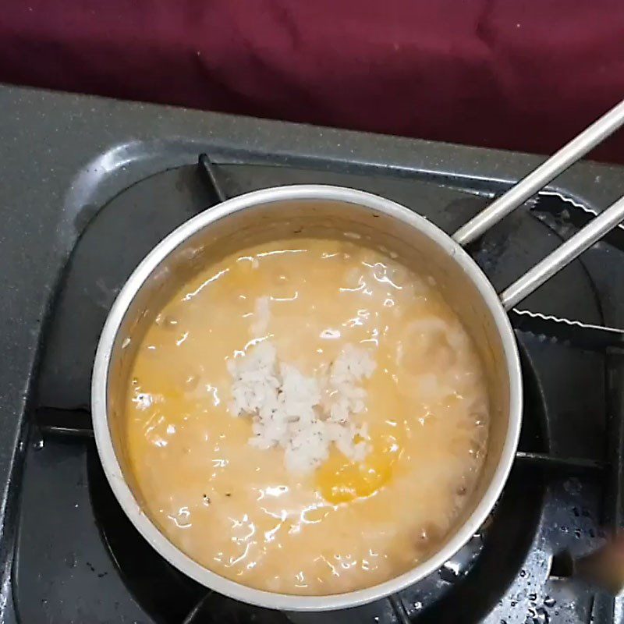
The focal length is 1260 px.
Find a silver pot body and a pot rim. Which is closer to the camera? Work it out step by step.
Silver pot body: at (310, 222), depth ≈ 52.5 cm
Pot rim: at (160, 537), depth ≈ 45.3 cm
Compare the depths: 45.3 < 52.5
Closer: pot rim
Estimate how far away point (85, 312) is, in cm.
52.7
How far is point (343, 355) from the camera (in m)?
0.518
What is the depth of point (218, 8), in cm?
62.0
